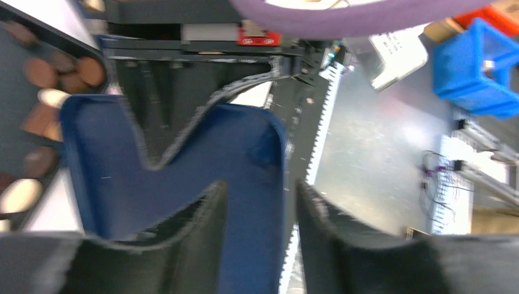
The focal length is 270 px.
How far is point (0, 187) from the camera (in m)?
0.290
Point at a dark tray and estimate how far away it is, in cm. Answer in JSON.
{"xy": [18, 98], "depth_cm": 31.5}
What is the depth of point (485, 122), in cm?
74.4
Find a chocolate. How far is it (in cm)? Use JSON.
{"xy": [40, 162], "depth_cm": 30.1}
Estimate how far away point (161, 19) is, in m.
0.121
